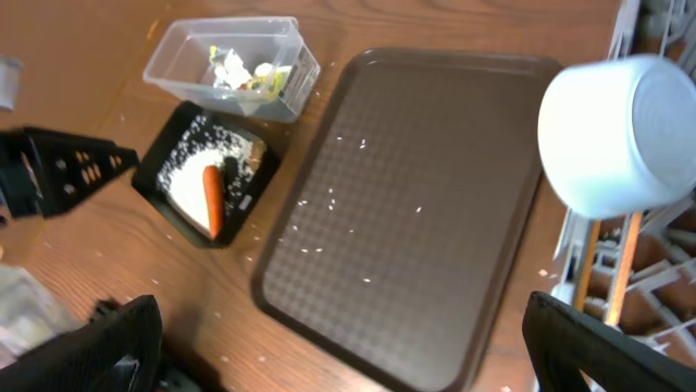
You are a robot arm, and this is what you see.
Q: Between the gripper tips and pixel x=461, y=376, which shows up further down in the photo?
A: Pixel x=461, y=376
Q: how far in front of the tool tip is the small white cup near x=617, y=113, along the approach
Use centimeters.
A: Roughly 14.3 cm
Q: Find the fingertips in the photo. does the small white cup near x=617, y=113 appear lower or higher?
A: Higher
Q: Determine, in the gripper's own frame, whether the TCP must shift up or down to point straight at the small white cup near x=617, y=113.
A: Up
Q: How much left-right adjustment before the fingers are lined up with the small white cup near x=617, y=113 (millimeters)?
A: 165 mm right
